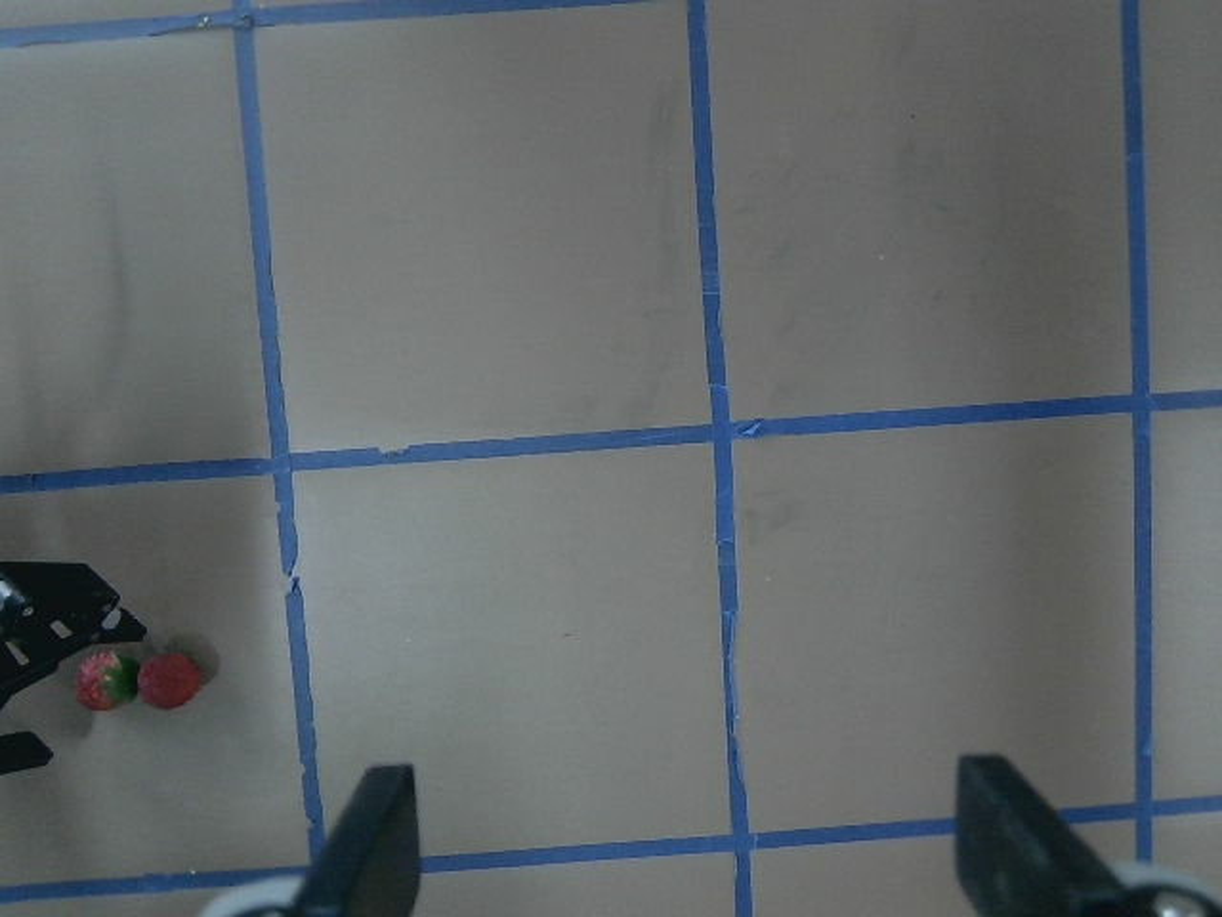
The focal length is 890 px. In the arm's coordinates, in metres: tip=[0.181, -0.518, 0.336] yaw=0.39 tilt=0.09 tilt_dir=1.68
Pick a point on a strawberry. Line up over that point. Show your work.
Strawberry: at (107, 673)
Spot straight below the gripper: (628, 552)
Error right in the picture ≈ -0.279 m
Error up in the picture ≈ -0.056 m
Picture right, in the arm's axes = (cos(yaw), sin(yaw)) = (cos(0.39), sin(0.39)) = (0.925, 0.380)
Picture up, in the arm's axes = (-sin(yaw), cos(yaw)) = (-0.380, 0.925)
Move = error right × picture right + error up × picture up = -0.279 × (0.925, 0.380) + (-0.056) × (-0.380, 0.925) = (-0.237, -0.158) m
New position = tip + move = (0.181, -0.518) + (-0.237, -0.158) = (-0.056, -0.676) m
Length of the move = √((-0.237)² + (-0.158)²) = 0.285 m
Lined up before the move (within 0.02 m)? 0.285 ≥ 0.02, so no
